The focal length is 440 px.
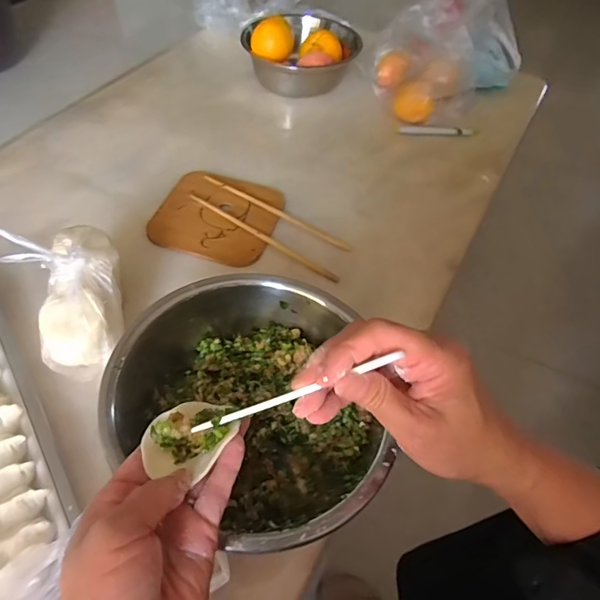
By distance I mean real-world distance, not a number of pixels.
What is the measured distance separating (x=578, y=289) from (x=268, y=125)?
800 millimetres

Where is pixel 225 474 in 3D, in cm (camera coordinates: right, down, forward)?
(-4.2, 9.8, 23.7)

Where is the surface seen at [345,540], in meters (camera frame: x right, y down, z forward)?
(0.074, 0.412, 0.737)

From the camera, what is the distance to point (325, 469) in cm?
36.3

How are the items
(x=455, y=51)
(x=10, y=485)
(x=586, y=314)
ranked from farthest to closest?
(x=586, y=314), (x=455, y=51), (x=10, y=485)

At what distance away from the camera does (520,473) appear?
9.74 inches

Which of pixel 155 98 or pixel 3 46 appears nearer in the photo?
pixel 155 98

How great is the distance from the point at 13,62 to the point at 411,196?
1728 mm

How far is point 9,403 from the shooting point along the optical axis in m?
0.384

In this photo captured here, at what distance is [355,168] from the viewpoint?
2.302 feet

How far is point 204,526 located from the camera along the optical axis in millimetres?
221

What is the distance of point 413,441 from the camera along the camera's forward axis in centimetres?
23.2

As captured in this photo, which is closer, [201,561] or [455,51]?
[201,561]

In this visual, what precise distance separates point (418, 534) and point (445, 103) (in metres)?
0.728

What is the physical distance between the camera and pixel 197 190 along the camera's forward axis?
2.064 feet

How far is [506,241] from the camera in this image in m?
1.084

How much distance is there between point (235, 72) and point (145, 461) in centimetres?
83.3

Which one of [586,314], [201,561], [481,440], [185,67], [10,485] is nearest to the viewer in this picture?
[201,561]

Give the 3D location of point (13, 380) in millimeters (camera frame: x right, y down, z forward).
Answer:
(-285, 80, 405)

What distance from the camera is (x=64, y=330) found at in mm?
375

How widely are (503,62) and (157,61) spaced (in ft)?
2.135

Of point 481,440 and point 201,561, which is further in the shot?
point 481,440

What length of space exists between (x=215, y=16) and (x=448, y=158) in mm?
603
